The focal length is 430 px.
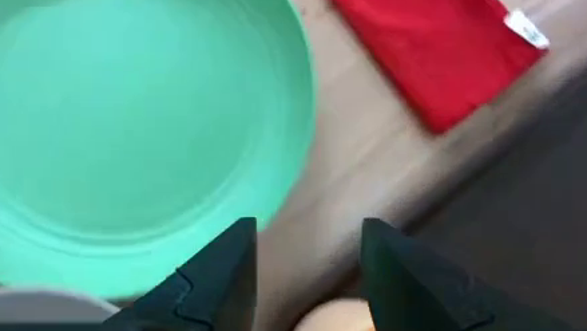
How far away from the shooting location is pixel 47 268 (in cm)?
23.1

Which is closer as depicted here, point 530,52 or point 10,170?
point 10,170

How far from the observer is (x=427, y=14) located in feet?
1.12

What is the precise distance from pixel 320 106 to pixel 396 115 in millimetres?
59

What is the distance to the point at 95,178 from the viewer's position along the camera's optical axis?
0.27 metres

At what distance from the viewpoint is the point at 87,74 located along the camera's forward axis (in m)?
0.28

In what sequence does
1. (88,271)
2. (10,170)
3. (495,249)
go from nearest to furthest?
(88,271) < (10,170) < (495,249)

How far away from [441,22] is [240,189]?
20.7cm

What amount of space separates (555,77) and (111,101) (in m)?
0.35

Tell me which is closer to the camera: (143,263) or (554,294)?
(143,263)

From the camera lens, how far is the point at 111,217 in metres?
0.27

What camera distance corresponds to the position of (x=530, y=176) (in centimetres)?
33.9

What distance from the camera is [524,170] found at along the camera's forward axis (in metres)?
0.34

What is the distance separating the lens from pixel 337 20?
0.33 meters

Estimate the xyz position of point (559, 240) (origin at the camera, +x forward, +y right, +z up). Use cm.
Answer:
(33.4, 20.1, -5.7)

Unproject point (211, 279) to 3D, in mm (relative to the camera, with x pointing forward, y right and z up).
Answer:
(72, -14, -19)

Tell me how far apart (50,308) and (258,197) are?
0.13 metres

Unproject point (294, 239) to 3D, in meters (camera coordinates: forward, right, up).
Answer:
(0.292, 0.001, -0.050)

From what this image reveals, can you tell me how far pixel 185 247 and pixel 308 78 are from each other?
5.17 inches

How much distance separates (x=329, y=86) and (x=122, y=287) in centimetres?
19.4

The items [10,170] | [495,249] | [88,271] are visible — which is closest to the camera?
[88,271]

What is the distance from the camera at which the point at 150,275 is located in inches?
9.46

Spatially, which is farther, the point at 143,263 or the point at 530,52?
the point at 530,52
